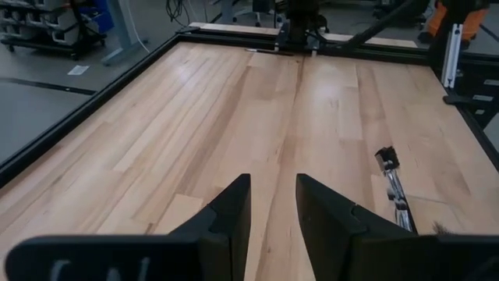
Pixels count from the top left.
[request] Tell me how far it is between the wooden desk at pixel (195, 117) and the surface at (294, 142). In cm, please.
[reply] Approximately 19.8 cm.
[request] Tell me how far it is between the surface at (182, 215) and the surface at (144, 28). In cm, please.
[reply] Approximately 349.9 cm.
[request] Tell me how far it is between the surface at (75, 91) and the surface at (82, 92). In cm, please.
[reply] Approximately 7.9 cm.
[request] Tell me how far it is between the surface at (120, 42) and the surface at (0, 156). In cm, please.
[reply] Approximately 174.8 cm.
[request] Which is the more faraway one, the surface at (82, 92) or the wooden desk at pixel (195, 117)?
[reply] Probably the surface at (82, 92).
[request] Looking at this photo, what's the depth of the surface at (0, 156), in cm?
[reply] I'd estimate 163.7 cm.
